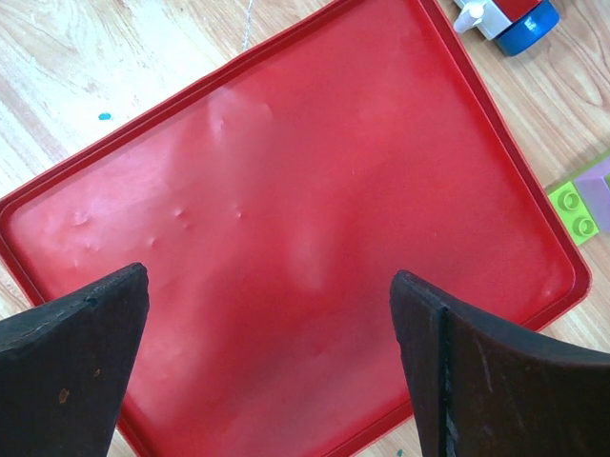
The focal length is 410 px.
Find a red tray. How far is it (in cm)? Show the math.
Location: (323, 171)
Opposite edges: (192, 86), (395, 425)
Size in the image = √((395 − 192)² + (425 − 86)²) = 395 px
Real size ≈ 20.4 cm
Distance from the camera = focal length × real size / size in the image = 410 × 20.4 / 395 = 21.2 cm
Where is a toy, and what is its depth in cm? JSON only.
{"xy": [515, 21], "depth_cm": 19.2}
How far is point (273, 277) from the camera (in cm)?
21.0
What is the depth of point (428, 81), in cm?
21.4
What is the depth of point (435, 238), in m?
0.216
